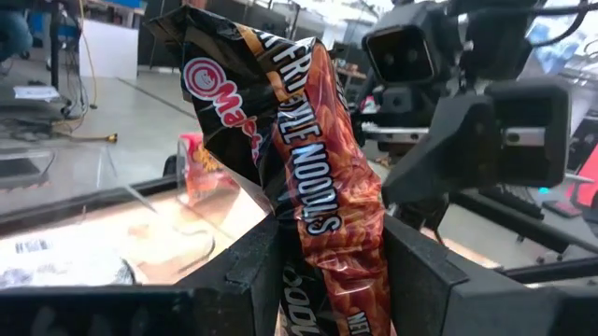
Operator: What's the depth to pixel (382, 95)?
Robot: 23.6 cm
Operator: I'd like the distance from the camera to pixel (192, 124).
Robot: 342.6 cm
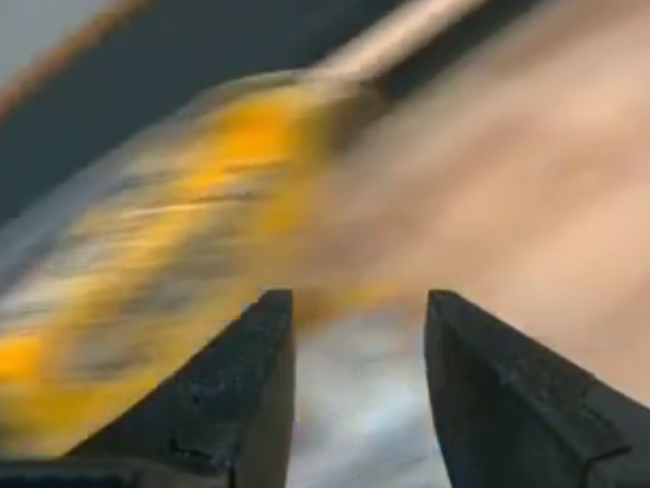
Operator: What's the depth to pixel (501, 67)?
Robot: 33.9 cm
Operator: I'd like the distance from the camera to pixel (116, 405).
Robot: 30.5 cm
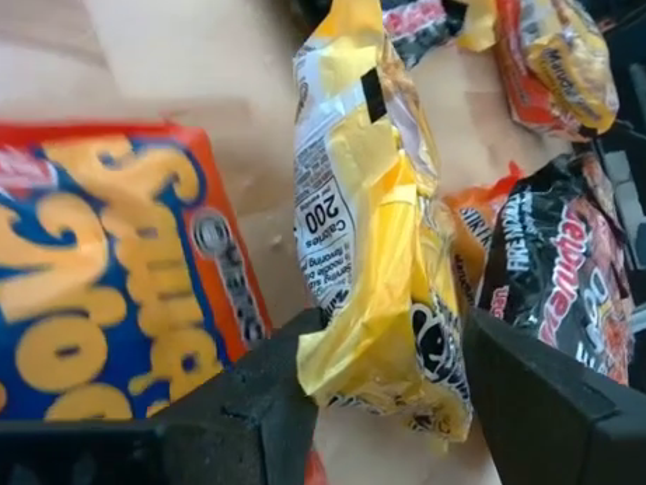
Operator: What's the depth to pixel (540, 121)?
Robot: 39.0 cm
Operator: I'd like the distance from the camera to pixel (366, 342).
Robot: 8.0 cm
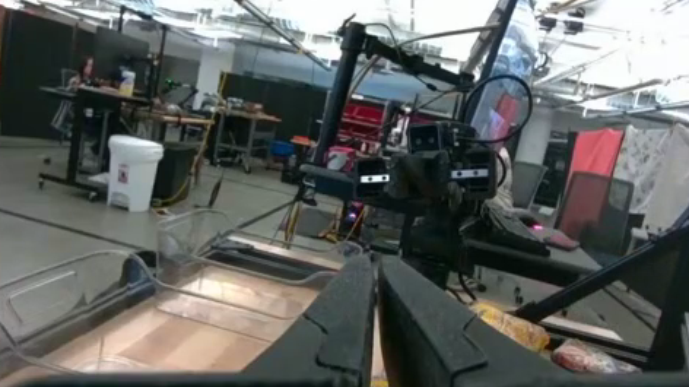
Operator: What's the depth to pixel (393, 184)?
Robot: 59.2 cm
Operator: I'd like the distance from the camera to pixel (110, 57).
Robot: 359.6 cm
